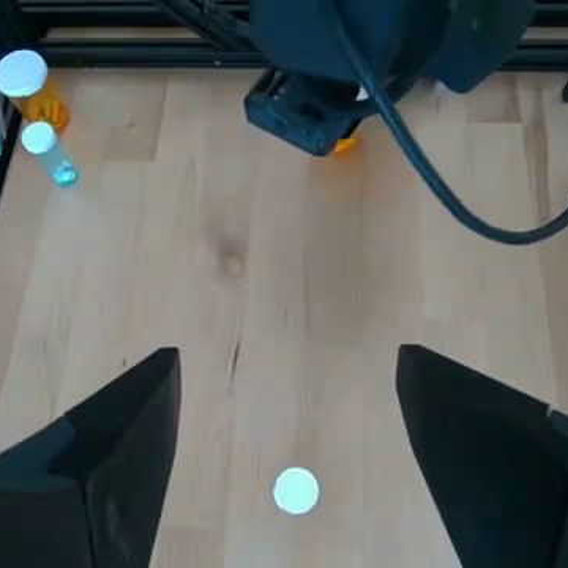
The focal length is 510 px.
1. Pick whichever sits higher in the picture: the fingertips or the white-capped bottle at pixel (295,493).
The fingertips.
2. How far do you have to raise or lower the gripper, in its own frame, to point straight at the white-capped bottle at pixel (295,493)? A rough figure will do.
17 centimeters down.
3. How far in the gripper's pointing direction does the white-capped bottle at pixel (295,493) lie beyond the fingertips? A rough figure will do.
Approx. 14 centimeters.
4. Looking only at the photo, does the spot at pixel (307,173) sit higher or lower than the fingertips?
Higher.
